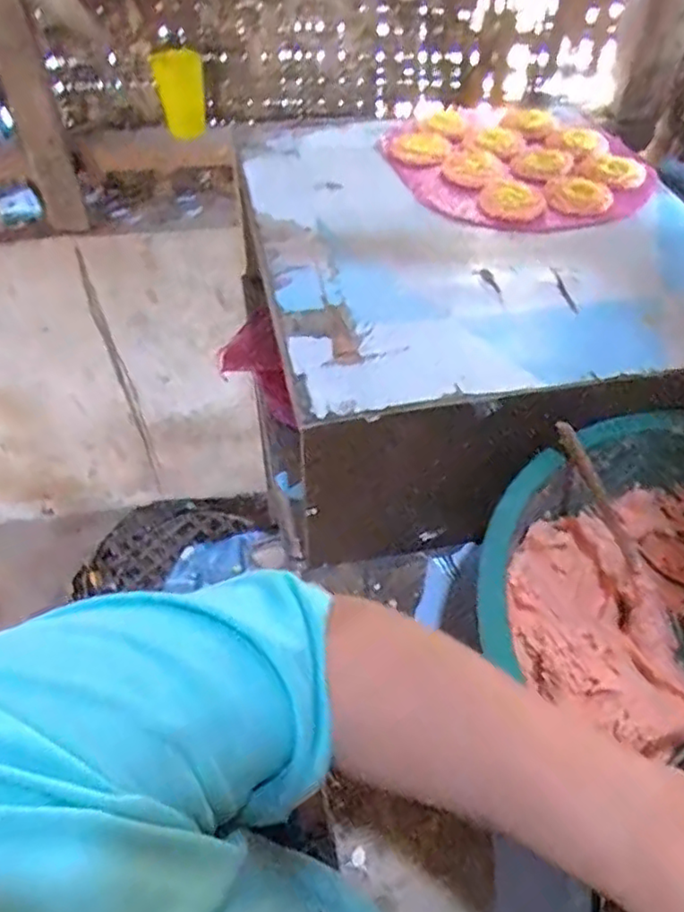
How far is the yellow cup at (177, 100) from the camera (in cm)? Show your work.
Opposite edges: (172, 48), (191, 140)
Actual size ≈ 15.4 cm
Apparent size = √((191 − 172)² + (140 − 48)²) = 94 px
Focal length ≈ 650 px
Depth = focal length × actual size / apparent size = 650 × 15.4 / 94 = 106.5 cm
